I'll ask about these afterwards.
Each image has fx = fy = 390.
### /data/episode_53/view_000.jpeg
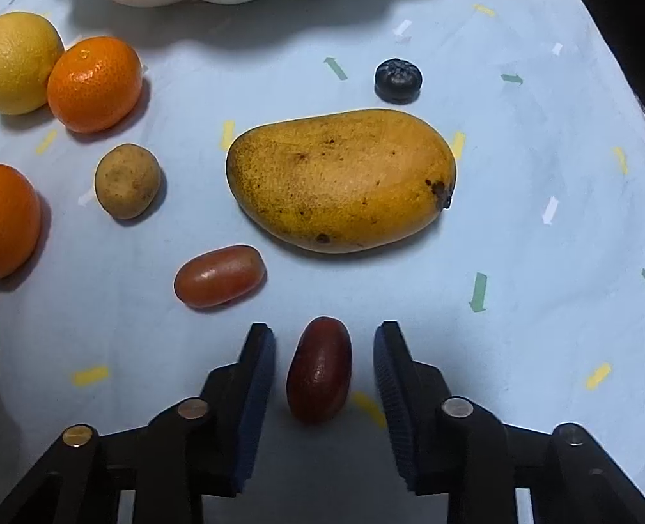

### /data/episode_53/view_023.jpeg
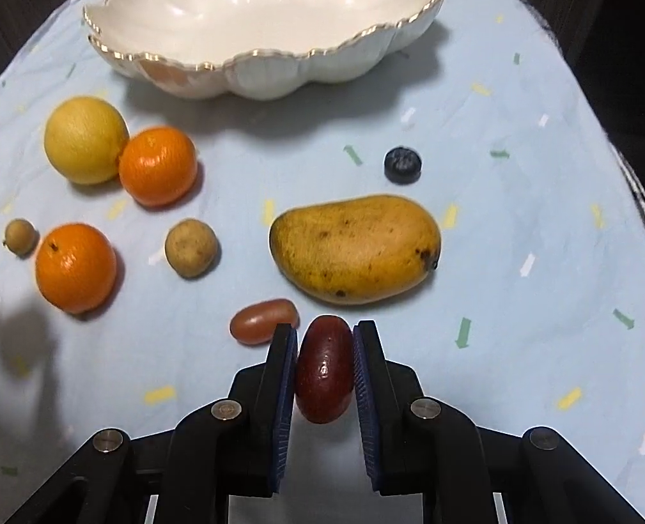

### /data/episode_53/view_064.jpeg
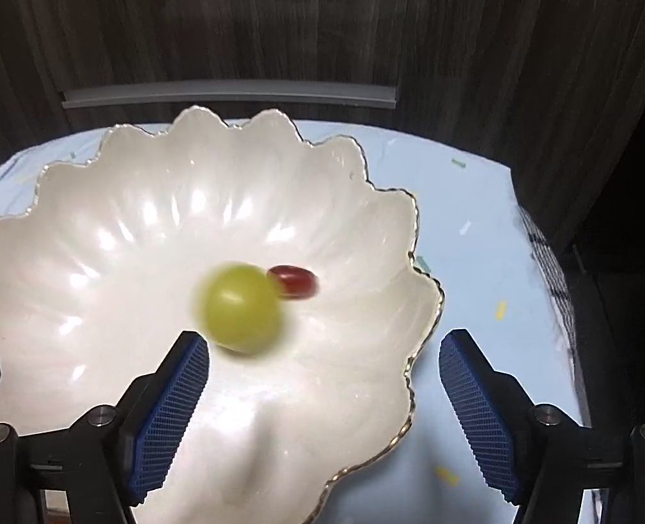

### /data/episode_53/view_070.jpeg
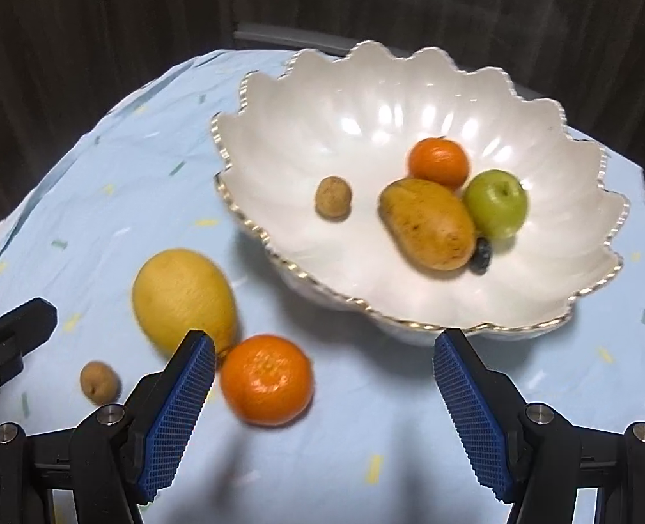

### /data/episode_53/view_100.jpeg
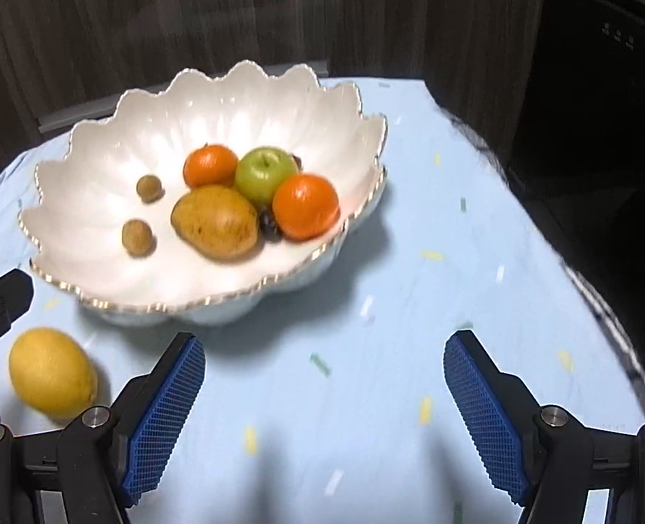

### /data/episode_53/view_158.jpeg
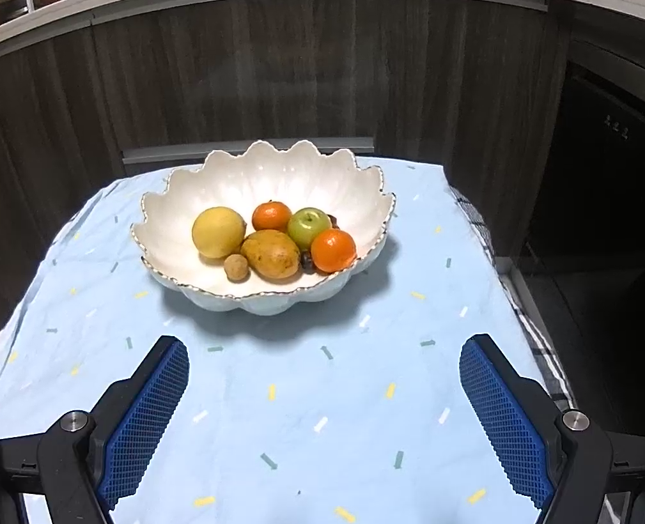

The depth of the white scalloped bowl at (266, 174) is 52cm.
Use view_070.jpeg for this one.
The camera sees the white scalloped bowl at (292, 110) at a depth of 30cm.
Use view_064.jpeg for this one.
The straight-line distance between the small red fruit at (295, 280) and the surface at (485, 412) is 17cm.
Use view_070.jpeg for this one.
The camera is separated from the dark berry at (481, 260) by 24cm.
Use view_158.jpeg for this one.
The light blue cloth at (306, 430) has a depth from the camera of 28cm.
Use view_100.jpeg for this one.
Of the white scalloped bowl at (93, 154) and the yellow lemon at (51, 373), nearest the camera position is the yellow lemon.
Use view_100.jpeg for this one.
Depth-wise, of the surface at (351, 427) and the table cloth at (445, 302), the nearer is the surface at (351, 427).
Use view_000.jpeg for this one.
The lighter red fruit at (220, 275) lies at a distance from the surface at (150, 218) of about 4cm.
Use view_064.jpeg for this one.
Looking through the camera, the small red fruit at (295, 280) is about 24cm away.
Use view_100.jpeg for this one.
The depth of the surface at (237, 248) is 26cm.
